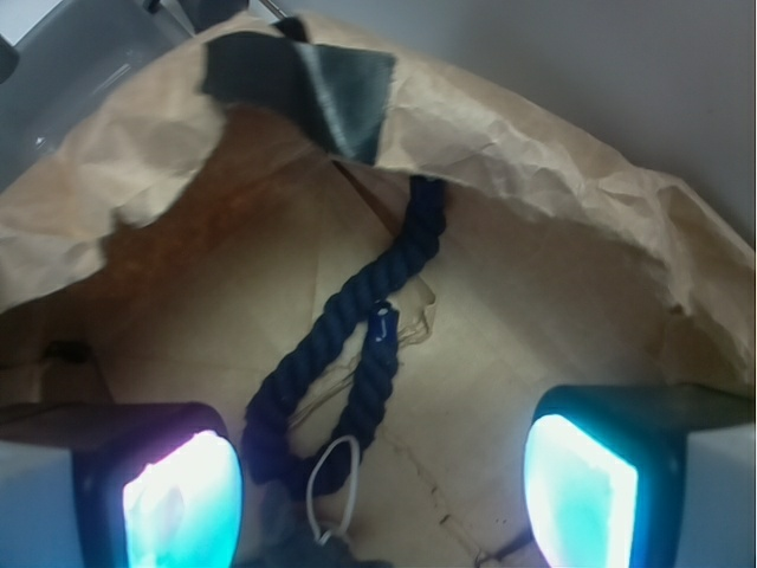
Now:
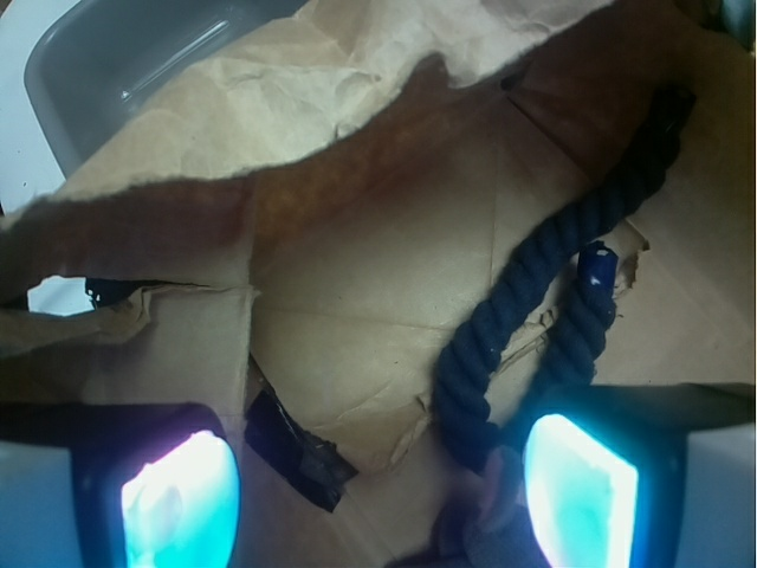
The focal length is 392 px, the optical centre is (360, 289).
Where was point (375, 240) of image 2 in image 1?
[216, 295]
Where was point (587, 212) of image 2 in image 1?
[377, 274]
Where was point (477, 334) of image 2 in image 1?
[275, 384]
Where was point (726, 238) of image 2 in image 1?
[519, 288]
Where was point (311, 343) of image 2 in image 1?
[162, 386]
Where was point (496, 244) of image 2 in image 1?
[316, 297]
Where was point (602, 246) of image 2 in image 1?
[387, 305]
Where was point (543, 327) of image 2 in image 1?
[349, 370]
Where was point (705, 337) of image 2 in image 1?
[500, 376]
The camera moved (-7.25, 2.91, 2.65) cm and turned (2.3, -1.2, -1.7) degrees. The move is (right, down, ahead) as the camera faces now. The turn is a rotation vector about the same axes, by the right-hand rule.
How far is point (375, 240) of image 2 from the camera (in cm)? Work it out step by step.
Match in image 1: (216, 295)
Lens distortion: small
Without the rotation = (216, 295) rotated by (-2.3, 1.2, 1.7) degrees = (225, 307)
Disparity in x = 225 - 375 = -150 px
Pixels from centre = 225 - 360 = -135 px
Depth = (focal length · move right - pixels from centre · move ahead) / disparity = (392 · (-7.25) - (-135) · 2.65) / (-150) = (-2842 - (-357.75)) / (-150) = -2484.25 / (-150) = 16.6 cm
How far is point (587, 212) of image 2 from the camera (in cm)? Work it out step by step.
Match in image 1: (377, 274)
Lens distortion: small
Without the rotation = (377, 274) rotated by (-2.3, 1.2, 1.7) degrees = (385, 290)
Disparity in x = 385 - 587 = -202 px
Pixels from centre = 385 - 360 = 25 px
Depth = (focal length · move right - pixels from centre · move ahead) / disparity = (392 · (-7.25) - 25 · 2.65) / (-202) = (-2842 - 66.25) / (-202) = -2908.25 / (-202) = 14.4 cm
